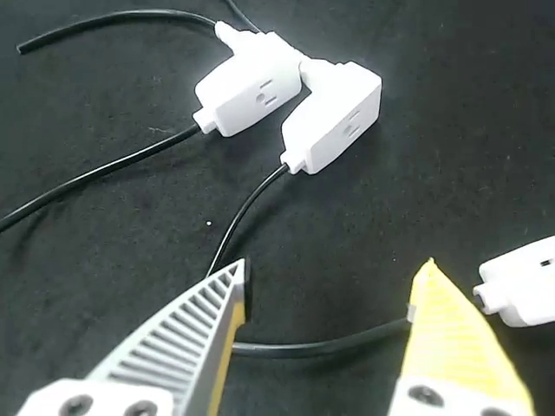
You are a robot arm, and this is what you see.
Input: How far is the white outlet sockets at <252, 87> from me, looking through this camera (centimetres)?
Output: 18.6 centimetres
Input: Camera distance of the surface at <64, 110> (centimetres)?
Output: 21.7 centimetres
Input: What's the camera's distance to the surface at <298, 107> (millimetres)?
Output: 177 millimetres
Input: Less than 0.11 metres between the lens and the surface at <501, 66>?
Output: No
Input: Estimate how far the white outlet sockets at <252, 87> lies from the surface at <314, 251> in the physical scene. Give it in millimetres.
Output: 82 millimetres
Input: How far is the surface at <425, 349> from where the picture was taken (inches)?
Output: 3.4 inches
